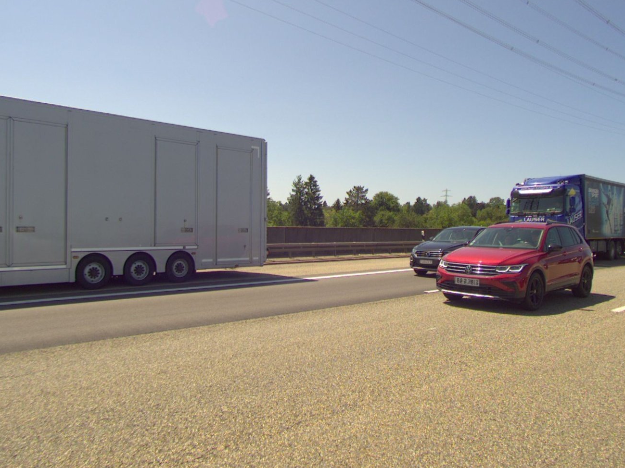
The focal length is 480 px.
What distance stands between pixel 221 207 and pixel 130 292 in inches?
148

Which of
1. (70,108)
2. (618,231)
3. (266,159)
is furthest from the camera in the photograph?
(618,231)

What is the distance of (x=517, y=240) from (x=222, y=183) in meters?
7.66

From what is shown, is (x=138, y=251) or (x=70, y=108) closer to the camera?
(x=70, y=108)

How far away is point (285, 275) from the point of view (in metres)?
14.5

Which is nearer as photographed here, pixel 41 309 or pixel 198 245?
pixel 41 309

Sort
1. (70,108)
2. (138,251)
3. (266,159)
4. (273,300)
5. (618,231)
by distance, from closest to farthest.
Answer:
(273,300), (70,108), (138,251), (266,159), (618,231)

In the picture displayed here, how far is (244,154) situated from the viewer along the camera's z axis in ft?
45.2

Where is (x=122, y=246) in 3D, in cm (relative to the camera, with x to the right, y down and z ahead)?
(-459, 30, 1135)

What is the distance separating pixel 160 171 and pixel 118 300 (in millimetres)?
3918

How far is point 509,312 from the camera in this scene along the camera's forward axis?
28.3 ft

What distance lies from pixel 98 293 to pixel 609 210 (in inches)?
927

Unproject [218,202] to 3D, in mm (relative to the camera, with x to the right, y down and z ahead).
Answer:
(-2615, -840, 13166)

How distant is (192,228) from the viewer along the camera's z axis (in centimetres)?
1264

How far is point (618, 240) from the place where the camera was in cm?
2543

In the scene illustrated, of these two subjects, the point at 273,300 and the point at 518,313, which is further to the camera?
the point at 273,300

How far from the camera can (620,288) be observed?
12.2 meters

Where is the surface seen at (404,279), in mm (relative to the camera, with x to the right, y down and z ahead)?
(2544, 1227, 13463)

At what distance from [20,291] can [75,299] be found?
6.51ft

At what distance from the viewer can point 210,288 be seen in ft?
37.5

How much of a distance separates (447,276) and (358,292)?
215 cm

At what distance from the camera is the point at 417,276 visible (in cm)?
1443

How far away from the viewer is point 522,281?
8645 millimetres
